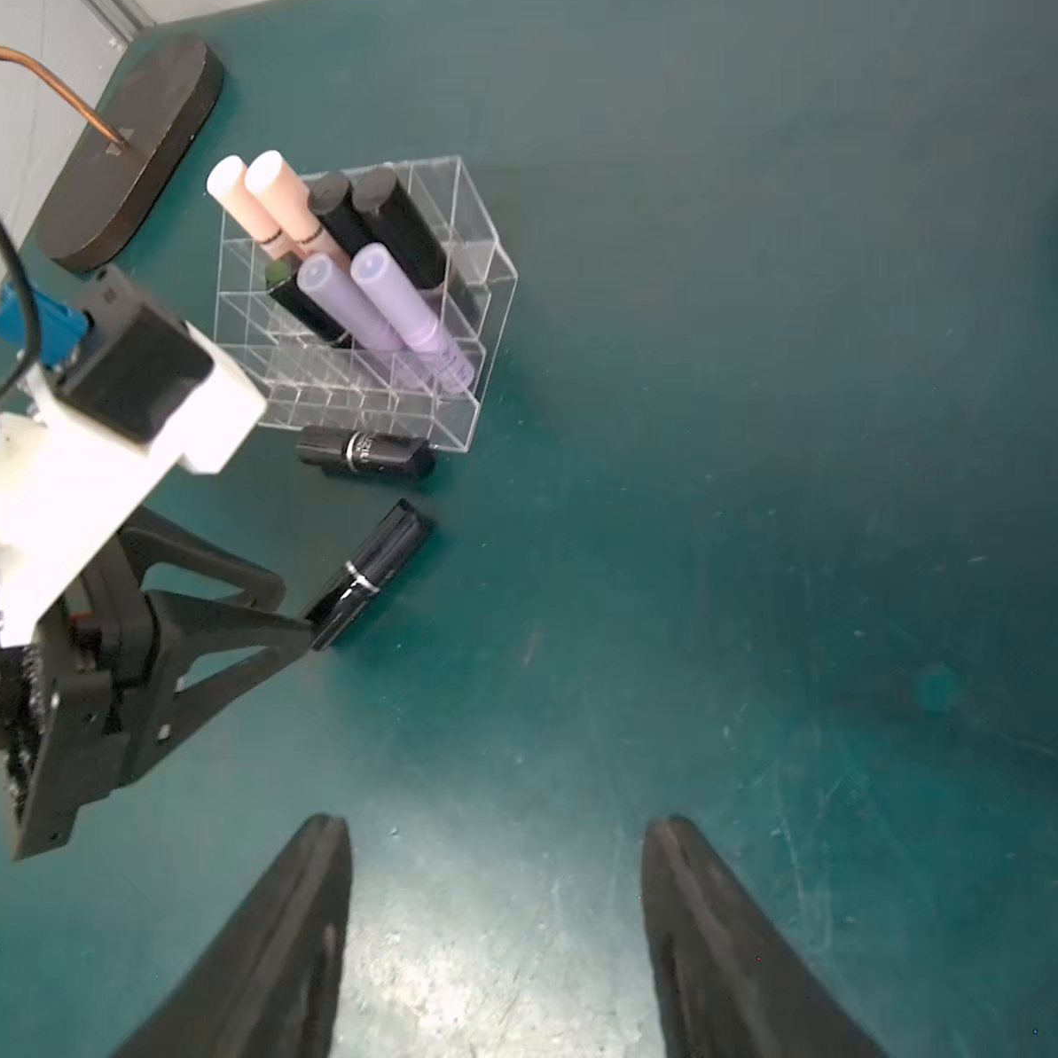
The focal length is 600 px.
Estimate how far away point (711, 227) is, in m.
0.286
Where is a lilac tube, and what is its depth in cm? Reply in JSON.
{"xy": [378, 272], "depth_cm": 24.0}
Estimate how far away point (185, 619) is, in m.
0.200
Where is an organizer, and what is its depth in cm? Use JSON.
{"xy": [384, 402], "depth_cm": 32.2}
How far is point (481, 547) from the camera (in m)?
0.279
